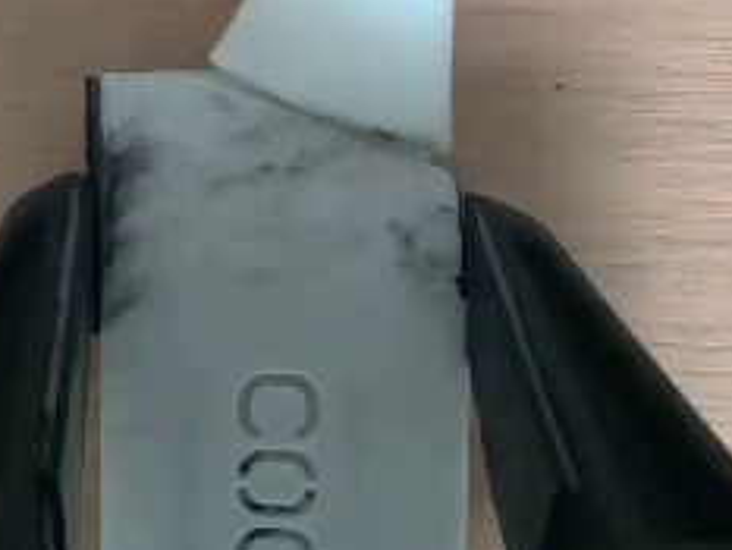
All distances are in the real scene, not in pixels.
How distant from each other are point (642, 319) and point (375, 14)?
0.195 feet

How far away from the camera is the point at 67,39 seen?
0.14 metres

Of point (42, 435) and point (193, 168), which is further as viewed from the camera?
point (193, 168)

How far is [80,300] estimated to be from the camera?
0.356 feet

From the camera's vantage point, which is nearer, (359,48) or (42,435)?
(42,435)

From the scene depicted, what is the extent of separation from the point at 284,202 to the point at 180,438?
0.03 metres

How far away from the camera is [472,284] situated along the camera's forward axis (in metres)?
0.12

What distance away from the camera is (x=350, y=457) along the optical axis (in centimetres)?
11.9

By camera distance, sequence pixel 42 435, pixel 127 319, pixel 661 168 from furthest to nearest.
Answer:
1. pixel 661 168
2. pixel 127 319
3. pixel 42 435

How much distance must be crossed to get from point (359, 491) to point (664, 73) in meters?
0.07

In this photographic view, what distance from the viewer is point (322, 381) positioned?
118mm

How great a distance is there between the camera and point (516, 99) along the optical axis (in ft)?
0.48

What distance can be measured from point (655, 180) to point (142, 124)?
7.4 centimetres

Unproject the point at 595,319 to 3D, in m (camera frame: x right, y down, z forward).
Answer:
(0.022, 0.004, 0.105)

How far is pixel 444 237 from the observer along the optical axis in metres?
0.12

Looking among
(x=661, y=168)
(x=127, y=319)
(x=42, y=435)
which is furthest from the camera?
(x=661, y=168)

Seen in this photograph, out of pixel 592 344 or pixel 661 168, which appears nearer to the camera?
pixel 592 344

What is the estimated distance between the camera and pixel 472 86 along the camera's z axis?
0.15 meters

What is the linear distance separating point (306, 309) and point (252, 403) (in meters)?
0.01

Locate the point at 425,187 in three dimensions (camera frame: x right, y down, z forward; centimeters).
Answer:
(0.6, -1.0, 12.2)

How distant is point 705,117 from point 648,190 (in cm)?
1.3

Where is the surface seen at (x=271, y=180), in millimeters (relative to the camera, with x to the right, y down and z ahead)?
(-11, -11, 119)

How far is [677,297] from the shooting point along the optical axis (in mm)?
153
